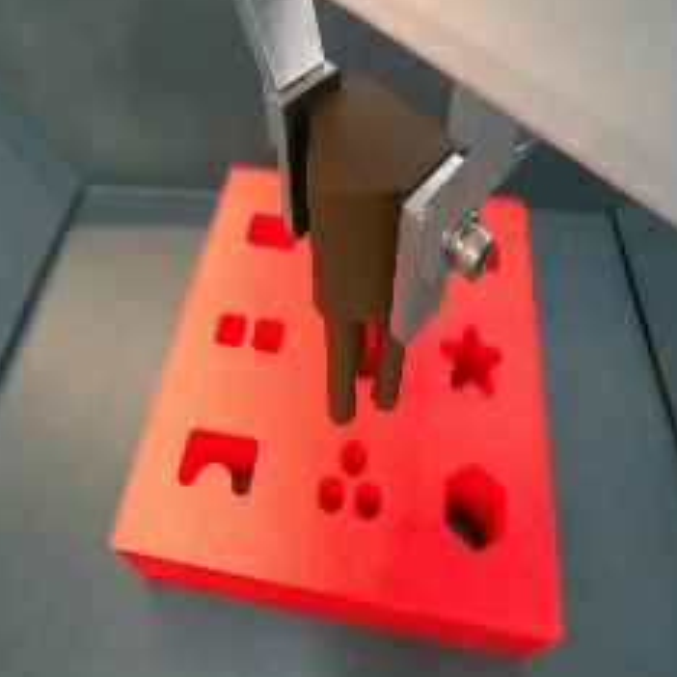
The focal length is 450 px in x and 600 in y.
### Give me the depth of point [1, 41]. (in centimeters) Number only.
36.8

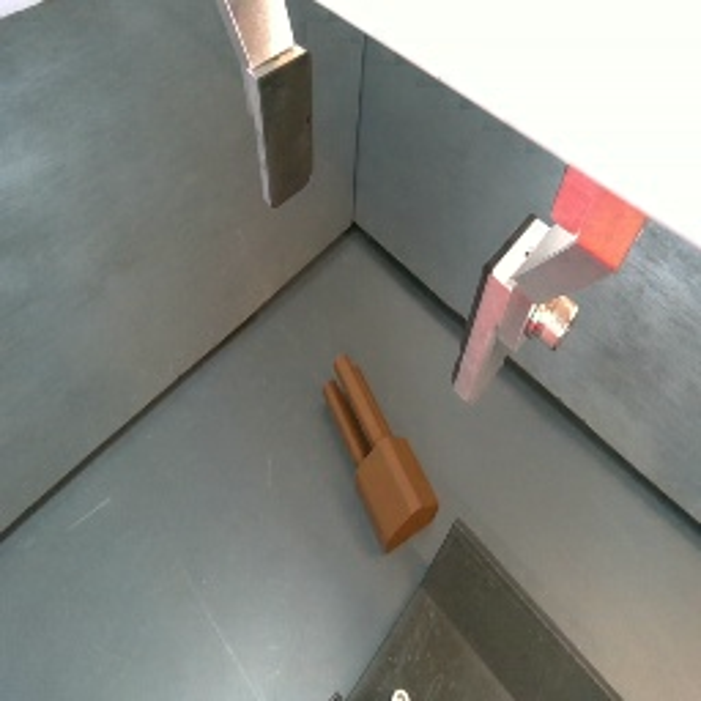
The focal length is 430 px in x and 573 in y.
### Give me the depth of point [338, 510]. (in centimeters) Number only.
29.0

